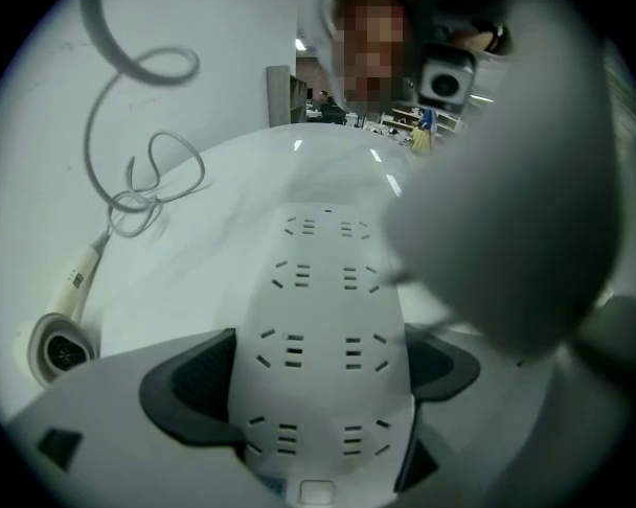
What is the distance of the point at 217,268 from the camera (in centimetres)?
12.2

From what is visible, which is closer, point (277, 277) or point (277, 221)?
point (277, 277)

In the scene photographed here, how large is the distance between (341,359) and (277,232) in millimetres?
97

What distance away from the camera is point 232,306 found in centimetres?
10.4

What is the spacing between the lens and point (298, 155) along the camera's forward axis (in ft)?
0.914

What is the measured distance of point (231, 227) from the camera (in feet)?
0.495

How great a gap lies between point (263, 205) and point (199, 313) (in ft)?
0.423

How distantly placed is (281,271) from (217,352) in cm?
6.2

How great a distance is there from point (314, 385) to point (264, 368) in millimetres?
28

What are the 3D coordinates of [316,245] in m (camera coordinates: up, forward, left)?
(0.007, 0.115, 0.001)

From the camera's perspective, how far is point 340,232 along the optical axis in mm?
121

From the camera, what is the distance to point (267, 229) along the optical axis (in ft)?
0.498

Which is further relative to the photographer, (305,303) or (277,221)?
(277,221)

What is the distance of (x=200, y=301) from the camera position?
0.104m

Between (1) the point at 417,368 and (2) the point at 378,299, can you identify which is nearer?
(1) the point at 417,368

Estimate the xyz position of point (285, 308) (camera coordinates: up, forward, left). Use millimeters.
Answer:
(-34, 94, 20)

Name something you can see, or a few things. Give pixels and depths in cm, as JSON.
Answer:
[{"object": "strip", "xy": [321, 293], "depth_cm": 9.9}]

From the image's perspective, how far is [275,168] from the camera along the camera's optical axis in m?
0.236
